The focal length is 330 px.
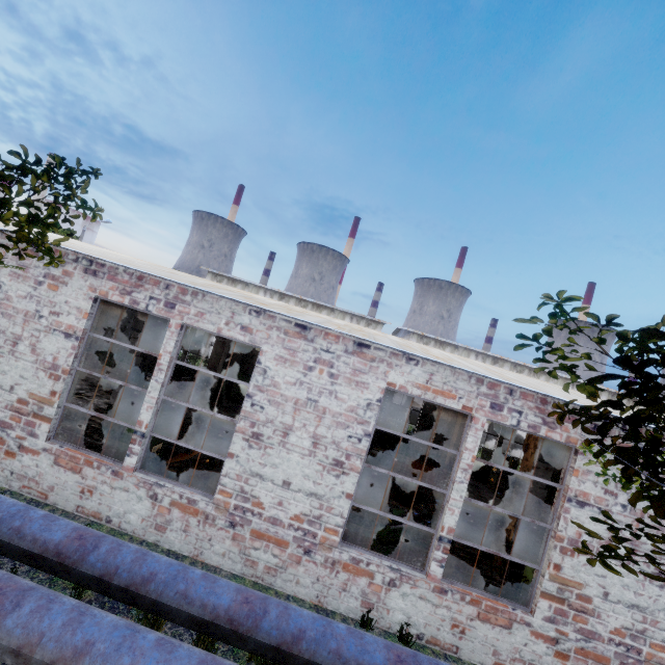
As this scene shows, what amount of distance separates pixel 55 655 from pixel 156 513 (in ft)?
11.5

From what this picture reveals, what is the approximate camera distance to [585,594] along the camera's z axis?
5.96m

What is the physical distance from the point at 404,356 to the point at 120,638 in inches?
211

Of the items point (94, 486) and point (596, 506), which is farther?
point (94, 486)

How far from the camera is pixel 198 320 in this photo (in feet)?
22.1

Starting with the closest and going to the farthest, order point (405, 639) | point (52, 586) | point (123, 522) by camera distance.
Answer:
1. point (52, 586)
2. point (405, 639)
3. point (123, 522)

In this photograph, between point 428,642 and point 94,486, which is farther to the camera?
point 94,486

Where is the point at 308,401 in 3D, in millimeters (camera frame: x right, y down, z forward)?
(-477, 1350, 6496)

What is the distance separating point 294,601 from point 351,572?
117cm

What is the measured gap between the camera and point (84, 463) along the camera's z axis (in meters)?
6.70

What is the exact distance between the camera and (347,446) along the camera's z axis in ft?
21.0

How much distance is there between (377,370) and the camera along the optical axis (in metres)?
6.45

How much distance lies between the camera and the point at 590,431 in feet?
10.4

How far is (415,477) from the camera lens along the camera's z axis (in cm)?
1528

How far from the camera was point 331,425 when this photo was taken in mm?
6438

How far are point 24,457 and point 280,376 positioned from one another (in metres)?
5.53

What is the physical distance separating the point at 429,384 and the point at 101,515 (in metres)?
6.99

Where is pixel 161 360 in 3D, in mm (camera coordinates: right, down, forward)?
(-3464, 558, 6738)

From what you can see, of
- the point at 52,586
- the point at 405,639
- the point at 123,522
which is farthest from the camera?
the point at 123,522

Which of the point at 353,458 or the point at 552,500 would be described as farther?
the point at 552,500

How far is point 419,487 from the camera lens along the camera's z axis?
46.1 ft

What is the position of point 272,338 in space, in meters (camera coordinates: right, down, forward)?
(-1.19, 0.11, 6.62)

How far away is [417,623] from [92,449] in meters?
8.90
